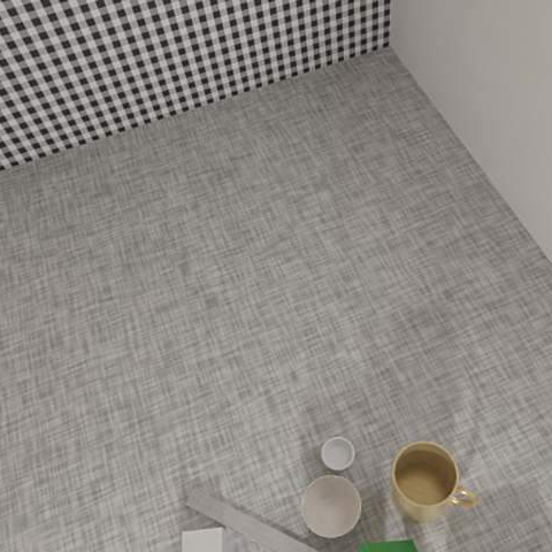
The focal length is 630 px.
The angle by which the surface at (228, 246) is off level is 0°.
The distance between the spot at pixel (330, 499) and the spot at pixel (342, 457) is 68 mm.
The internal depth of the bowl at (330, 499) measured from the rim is 40 mm.
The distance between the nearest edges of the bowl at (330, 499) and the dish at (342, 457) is 23 mm.
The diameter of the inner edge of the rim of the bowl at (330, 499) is 85 mm.
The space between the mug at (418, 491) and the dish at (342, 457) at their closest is 65 mm.
